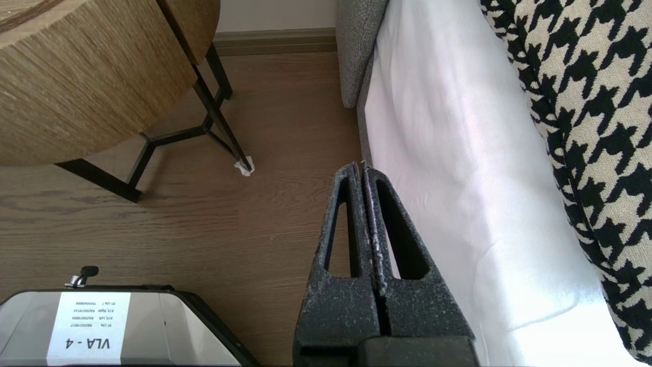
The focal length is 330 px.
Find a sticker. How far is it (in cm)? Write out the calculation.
Location: (87, 338)
Edge pixels: (53, 328), (124, 329)
Size in pixels = √((124 - 53)² + (329 - 328)²) = 71 px
Actual size ≈ 10.4 cm
Distance = focal length · actual size / size in pixels = 330 · 10.4 / 71 = 48.3 cm
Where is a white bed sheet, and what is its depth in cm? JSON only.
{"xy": [456, 141], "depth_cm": 23.7}
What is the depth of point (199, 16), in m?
0.341
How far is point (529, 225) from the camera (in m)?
0.200
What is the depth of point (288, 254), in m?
0.755
